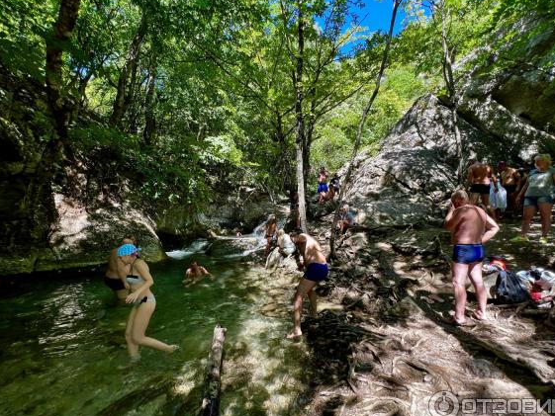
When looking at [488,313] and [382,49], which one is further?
[382,49]

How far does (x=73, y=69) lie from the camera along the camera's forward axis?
859 centimetres

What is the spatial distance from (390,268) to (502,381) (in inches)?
180

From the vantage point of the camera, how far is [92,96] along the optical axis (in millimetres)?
17953

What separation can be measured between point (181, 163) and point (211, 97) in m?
5.27

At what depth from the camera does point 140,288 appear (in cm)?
419

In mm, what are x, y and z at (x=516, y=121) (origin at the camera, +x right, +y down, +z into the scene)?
(11885, -4312, 12988)

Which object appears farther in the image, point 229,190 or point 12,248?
point 229,190

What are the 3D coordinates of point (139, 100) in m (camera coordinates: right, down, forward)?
(-8.09, -6.34, 15.64)

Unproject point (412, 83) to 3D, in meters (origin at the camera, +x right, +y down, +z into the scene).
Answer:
(6.73, -6.23, 13.15)

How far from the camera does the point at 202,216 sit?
58.6ft

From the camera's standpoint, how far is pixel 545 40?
11.9 meters

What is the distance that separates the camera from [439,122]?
15135 millimetres

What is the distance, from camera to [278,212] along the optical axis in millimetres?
19967

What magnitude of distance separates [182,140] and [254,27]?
7.87 metres

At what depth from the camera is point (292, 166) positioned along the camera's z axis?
76.4 feet

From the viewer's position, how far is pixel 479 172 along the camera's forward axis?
7497 millimetres

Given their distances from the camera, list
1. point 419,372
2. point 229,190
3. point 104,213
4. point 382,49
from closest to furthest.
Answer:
point 419,372 → point 382,49 → point 104,213 → point 229,190

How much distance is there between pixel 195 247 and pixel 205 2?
11.6 m

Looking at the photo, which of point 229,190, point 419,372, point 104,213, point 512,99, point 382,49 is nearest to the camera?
point 419,372

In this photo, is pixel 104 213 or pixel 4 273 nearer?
pixel 4 273

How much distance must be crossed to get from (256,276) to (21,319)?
617 cm

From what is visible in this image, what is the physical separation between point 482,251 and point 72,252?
39.4ft
